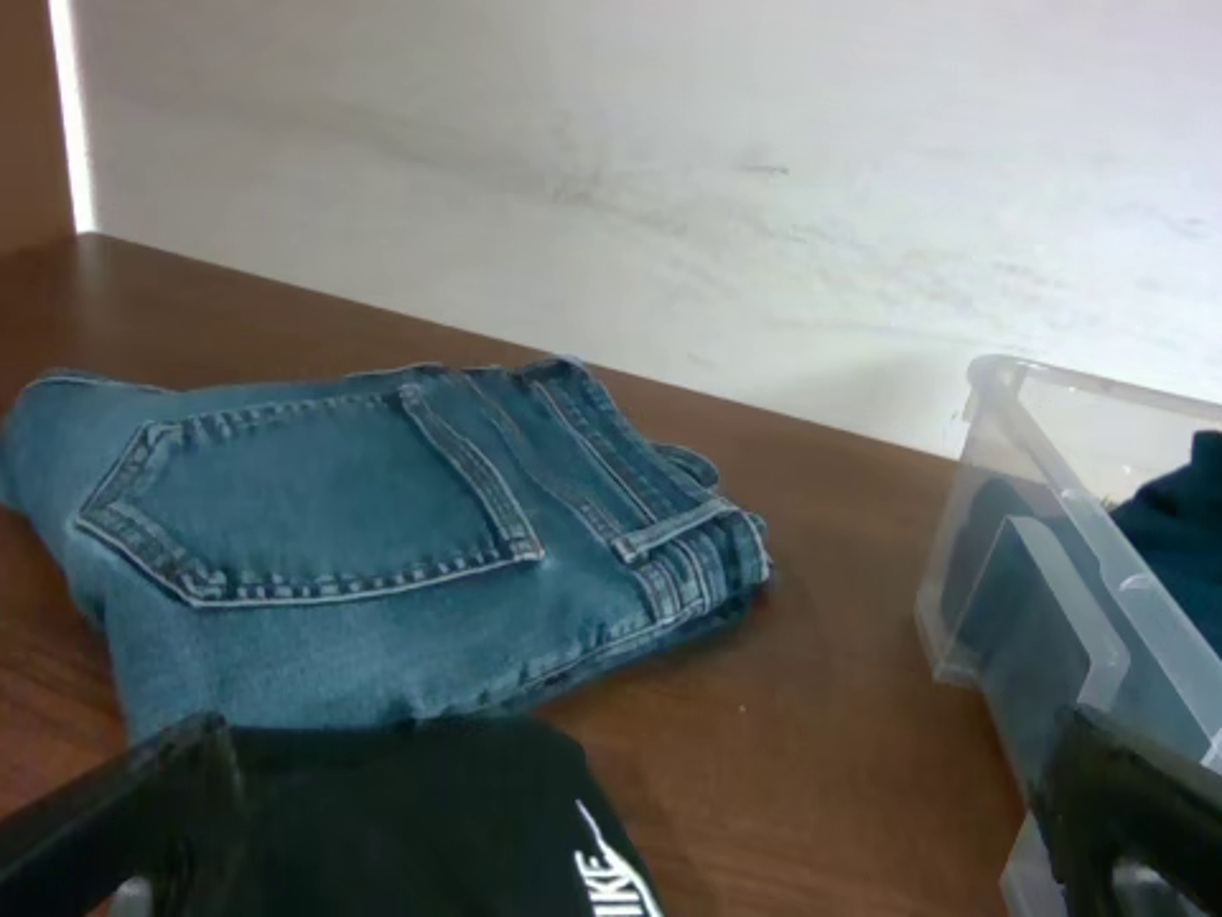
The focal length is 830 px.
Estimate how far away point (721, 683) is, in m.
0.36
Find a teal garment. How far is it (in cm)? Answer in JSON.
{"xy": [1202, 538], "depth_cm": 32.5}
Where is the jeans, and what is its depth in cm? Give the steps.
Location: (372, 548)
Opposite edges: (54, 556), (761, 538)
Span in pixels = sqrt((761 - 54)**2 + (556 - 538)**2) = 707 px
Actual span ~ 26.5 cm
Depth = focal length * actual span / span in pixels = 830 * 26.5 / 707 = 31.1 cm
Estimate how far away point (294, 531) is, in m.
0.30
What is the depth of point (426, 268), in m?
0.64
